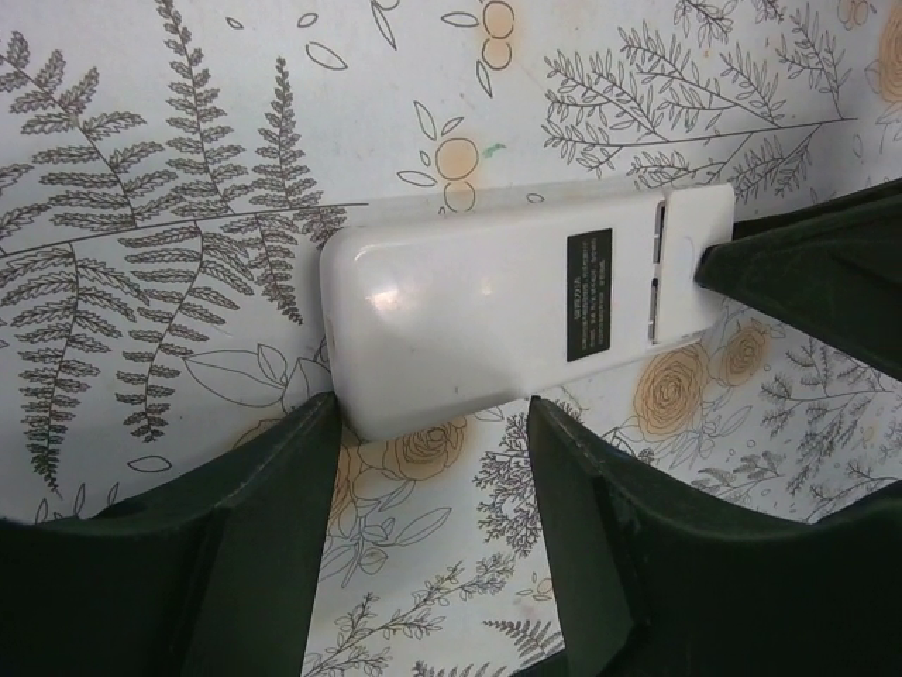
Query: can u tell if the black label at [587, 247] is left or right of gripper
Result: Hmm, right.
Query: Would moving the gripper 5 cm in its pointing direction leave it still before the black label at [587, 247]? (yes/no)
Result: no
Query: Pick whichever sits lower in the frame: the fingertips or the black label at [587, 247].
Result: In the frame, the fingertips appear lower than the black label at [587, 247].
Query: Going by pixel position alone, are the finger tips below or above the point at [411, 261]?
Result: In the image, the finger tips are below the point at [411, 261].
